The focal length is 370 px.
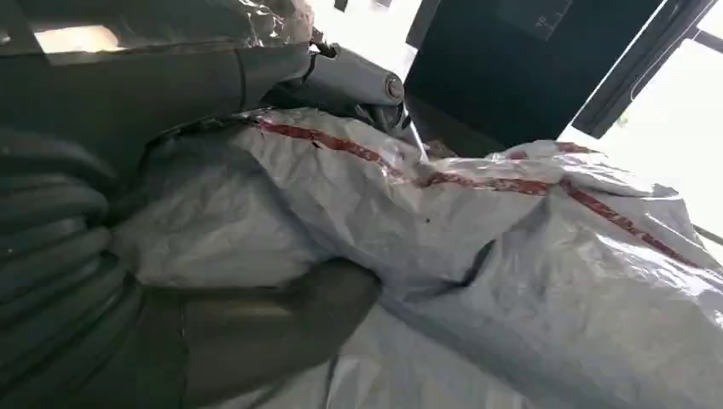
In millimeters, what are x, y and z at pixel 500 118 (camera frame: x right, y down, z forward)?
(120, -80, 330)

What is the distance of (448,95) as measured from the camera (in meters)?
0.34

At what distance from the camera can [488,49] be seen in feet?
1.01

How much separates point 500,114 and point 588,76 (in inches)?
2.86

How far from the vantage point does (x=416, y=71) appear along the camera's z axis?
347mm

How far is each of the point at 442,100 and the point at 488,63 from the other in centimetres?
5.2

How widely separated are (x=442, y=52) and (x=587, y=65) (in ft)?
0.39

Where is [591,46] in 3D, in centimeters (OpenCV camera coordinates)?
(17.0, -12.2, 27.5)

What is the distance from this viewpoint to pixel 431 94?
0.35 meters

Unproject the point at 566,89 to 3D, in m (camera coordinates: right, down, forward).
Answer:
(0.162, -0.095, 0.296)

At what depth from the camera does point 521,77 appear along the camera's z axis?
306 mm

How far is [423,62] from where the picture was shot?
1.112ft

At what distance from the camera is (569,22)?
0.899 ft

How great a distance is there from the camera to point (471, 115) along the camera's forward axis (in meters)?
0.34

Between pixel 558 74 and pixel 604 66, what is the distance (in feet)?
0.11

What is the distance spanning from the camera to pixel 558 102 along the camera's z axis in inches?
11.93
